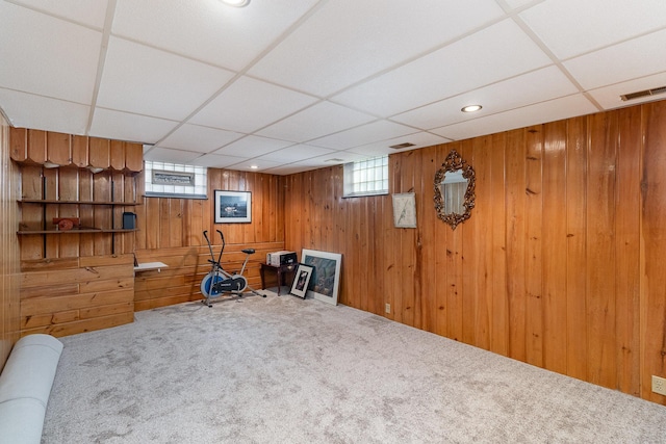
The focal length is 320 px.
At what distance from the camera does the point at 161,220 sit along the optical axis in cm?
511

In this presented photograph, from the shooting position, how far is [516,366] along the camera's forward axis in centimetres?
307

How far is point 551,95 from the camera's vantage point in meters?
2.31

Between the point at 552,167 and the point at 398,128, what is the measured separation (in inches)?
57.9

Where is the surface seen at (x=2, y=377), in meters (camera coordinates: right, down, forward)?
(-2.46, 1.16, 2.36)

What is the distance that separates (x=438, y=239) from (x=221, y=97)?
9.38 feet

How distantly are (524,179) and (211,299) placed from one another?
494 centimetres

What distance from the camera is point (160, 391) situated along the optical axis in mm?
2615

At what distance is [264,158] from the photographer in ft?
15.6

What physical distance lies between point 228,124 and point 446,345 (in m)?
3.30

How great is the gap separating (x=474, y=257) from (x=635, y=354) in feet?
4.83

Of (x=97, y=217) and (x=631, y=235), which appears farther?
(x=97, y=217)

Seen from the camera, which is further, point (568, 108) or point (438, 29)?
point (568, 108)

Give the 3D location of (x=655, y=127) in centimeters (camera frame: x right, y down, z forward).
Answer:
(248, -73, 245)

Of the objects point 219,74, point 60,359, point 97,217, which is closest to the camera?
point 219,74

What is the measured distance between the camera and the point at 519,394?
2.58 meters

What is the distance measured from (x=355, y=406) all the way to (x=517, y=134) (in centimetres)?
293

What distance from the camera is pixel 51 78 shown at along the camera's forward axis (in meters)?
2.07

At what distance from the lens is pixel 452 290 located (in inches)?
148

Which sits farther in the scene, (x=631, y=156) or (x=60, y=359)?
(x=60, y=359)

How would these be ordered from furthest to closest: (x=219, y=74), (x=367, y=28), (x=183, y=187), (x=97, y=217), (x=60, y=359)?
(x=183, y=187) > (x=97, y=217) > (x=60, y=359) > (x=219, y=74) > (x=367, y=28)

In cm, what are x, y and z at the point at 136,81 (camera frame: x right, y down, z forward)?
(-131, -94, 212)

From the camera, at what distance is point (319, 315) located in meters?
4.63
